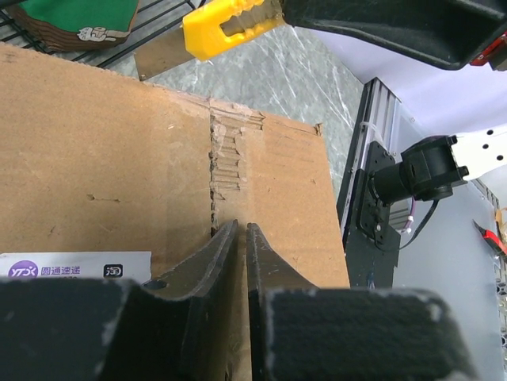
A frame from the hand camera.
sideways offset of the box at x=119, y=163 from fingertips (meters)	0.050 left
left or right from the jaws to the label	left
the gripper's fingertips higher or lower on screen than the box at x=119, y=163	lower
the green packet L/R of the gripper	left
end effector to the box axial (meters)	0.010
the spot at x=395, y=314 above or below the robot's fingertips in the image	below
